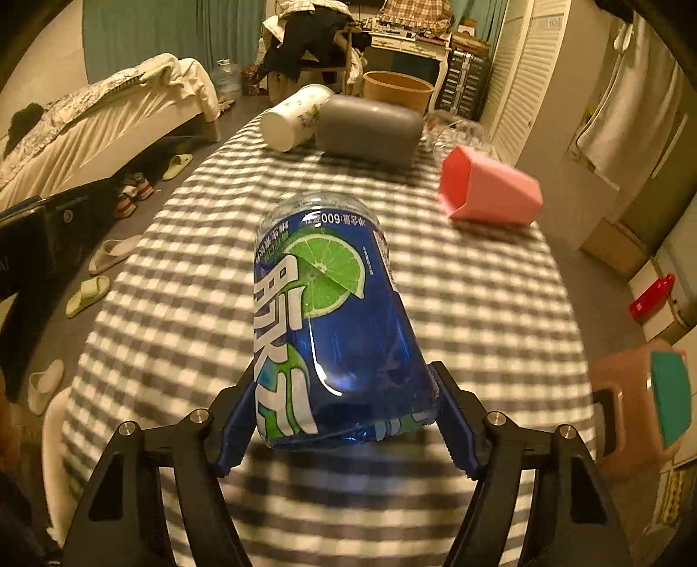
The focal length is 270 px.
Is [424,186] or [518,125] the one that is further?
[518,125]

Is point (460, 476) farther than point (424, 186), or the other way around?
point (424, 186)

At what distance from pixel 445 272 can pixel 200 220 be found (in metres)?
0.206

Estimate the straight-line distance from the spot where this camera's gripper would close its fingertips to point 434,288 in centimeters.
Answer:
8.9

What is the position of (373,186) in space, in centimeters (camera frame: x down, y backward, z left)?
(-10.2, -24.4, -2.4)

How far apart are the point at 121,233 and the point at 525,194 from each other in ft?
4.474

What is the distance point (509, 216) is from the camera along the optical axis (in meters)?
0.215

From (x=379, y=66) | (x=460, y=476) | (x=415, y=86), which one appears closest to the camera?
(x=460, y=476)

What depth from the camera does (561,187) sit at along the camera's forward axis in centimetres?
90.2

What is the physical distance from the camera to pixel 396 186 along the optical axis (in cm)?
24.8

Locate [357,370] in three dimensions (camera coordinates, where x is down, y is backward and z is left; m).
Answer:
(0.022, -0.075, -0.003)

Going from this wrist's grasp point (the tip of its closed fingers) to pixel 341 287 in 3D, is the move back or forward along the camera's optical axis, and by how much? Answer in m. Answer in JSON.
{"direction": "back", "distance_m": 0.040}

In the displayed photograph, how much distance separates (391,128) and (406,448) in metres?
0.261

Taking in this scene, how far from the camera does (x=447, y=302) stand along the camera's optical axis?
17.7 cm

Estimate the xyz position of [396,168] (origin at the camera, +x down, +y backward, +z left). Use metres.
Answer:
(-0.132, -0.261, -0.051)

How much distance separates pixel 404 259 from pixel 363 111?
15.8cm

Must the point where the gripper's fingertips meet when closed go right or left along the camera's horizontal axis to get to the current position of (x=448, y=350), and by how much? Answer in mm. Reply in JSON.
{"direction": "right", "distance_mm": 61}

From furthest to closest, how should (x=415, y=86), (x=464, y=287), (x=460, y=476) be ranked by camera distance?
(x=415, y=86) → (x=464, y=287) → (x=460, y=476)

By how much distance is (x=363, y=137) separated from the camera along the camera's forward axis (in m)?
0.233

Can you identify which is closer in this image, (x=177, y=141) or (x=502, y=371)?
(x=502, y=371)

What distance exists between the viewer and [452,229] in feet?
0.724

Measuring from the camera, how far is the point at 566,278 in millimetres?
947

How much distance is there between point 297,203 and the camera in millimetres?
116

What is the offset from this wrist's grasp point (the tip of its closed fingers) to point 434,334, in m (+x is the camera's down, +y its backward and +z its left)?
(-0.010, -0.033, -0.053)

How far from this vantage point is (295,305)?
3.46 inches

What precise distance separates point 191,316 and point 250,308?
0.041 meters

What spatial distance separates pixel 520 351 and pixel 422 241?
0.373 ft
